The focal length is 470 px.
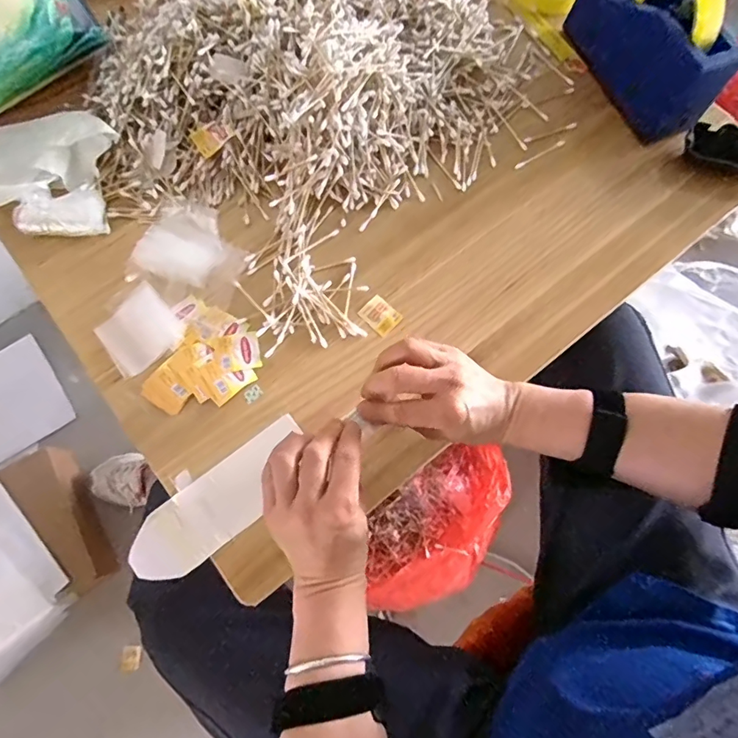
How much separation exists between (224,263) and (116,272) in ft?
0.39

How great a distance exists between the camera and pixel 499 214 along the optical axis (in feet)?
1.86

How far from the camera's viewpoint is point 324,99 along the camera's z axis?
48.4 centimetres

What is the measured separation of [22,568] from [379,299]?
922mm

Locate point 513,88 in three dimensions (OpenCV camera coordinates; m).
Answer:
(0.186, -0.362, 0.606)

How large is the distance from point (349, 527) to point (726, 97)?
131.9cm

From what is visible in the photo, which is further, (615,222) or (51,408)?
(51,408)

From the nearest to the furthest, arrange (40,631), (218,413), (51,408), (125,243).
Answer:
(218,413) → (125,243) → (40,631) → (51,408)

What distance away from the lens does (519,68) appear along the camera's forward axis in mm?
628

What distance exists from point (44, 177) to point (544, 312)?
0.56 metres

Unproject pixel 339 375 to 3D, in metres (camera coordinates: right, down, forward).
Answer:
(-0.031, 0.007, 0.493)

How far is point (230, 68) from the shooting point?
0.53m

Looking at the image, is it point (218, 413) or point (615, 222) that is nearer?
point (218, 413)

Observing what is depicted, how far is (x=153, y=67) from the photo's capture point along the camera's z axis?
0.53 metres

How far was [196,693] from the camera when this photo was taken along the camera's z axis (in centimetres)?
48.7

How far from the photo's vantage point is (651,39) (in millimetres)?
547

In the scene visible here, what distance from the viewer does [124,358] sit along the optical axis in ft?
1.58

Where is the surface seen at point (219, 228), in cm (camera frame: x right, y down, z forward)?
(-16.9, -15.8, 53.0)

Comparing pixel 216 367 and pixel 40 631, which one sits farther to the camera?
pixel 40 631

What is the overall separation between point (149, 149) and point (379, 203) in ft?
0.88

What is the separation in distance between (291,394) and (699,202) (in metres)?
0.54

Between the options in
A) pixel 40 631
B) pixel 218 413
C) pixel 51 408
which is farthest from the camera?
pixel 51 408

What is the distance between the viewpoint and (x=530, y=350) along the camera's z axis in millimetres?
508
